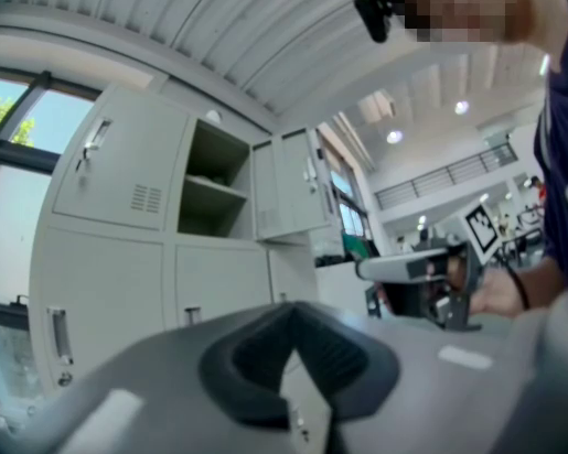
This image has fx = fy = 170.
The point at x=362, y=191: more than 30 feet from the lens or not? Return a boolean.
false
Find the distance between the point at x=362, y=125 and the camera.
about 14.2 feet
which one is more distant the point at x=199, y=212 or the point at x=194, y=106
the point at x=194, y=106
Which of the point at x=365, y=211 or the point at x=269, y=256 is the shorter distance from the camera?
the point at x=269, y=256
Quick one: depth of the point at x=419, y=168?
about 15.7 feet
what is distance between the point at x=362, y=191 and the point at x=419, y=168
about 7.9 feet
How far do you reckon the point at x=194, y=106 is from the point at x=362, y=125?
about 16.6 feet
